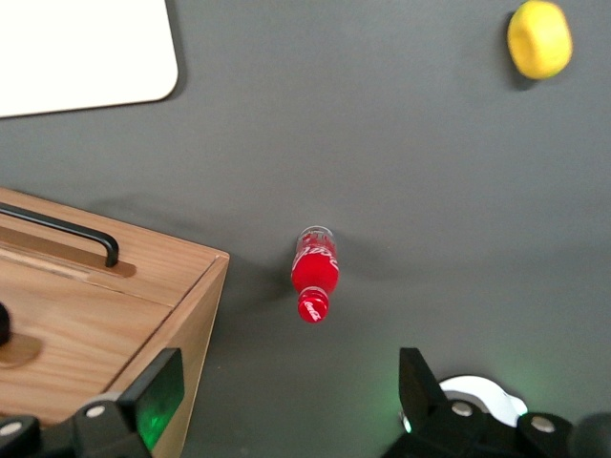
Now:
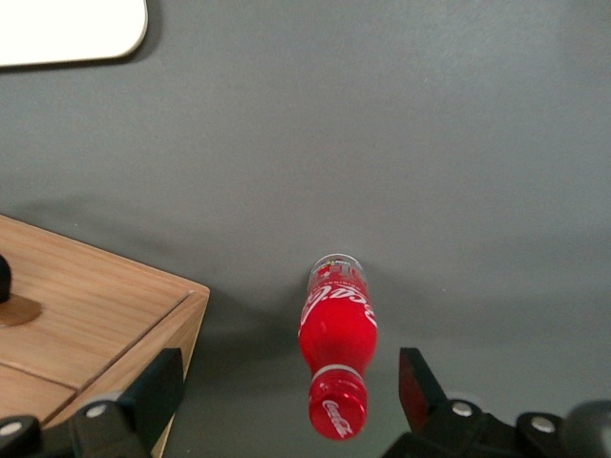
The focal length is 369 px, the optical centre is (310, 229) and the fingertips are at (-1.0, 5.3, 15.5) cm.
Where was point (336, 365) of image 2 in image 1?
[312, 287]
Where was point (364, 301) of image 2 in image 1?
[330, 255]
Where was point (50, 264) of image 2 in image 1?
[125, 241]
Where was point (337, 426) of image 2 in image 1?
[312, 315]
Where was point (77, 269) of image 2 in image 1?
[143, 244]
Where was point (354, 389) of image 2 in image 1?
[322, 298]
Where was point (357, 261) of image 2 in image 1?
[329, 230]
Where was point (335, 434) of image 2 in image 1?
[311, 319]
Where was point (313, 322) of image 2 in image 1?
[299, 267]
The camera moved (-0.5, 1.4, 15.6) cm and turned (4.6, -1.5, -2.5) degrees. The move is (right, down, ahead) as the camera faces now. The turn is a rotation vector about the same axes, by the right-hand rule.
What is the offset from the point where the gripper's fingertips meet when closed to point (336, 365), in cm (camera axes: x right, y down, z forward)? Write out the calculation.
In image 1: (312, 287)
Lens distortion: small
Corrected for the turn = (312, 287) rotated by (-4.6, 1.5, 2.5) degrees = (319, 318)
Disparity in y = 318 − 365 = -47 px
Pixels from centre = 318 − 229 = 89 px
Depth = (focal length × move down − pixels from centre × move ahead) ÷ disparity = (369 × 1.4 − 89 × 15.6) ÷ (-47) = (516.6 − 1388.4) ÷ (-47) = -871.8 ÷ (-47) = 18.5 cm
Right of the camera = (x − centre x) × depth ÷ focal length = (336 − 310) × 18.5 ÷ 369 = 1.3 cm
Down from the camera = (y − centre y) × depth ÷ focal length = (365 − 229) × 18.5 ÷ 369 = 6.8 cm
Offset = (right, down, depth) − fingertips = (1.3, 6.8, 18.5) − (-1.0, 5.3, 15.5) = (2.3, 1.5, 3.0) cm
If I closed now, would that point be between the fingertips? no
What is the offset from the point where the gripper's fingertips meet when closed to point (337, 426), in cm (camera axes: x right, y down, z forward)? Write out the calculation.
In image 1: (312, 315)
Lens distortion: small
Corrected for the turn = (312, 315) rotated by (-4.6, 1.5, 2.5) degrees = (317, 347)
Disparity in y = 347 − 426 = -79 px
Pixels from centre = 347 − 229 = 118 px
Depth = (focal length × move down − pixels from centre × move ahead) ÷ disparity = (369 × 1.4 − 118 × 15.6) ÷ (-79) = (516.6 − 1840.8) ÷ (-79) = -1324.2 ÷ (-79) = 16.8 cm
Right of the camera = (x − centre x) × depth ÷ focal length = (337 − 310) × 16.8 ÷ 369 = 1.2 cm
Down from the camera = (y − centre y) × depth ÷ focal length = (426 − 229) × 16.8 ÷ 369 = 9.0 cm
Offset = (right, down, depth) − fingertips = (1.2, 9.0, 16.8) − (-1.0, 5.3, 15.5) = (2.2, 3.7, 1.3) cm
If I closed now, would that point be between the fingertips? no
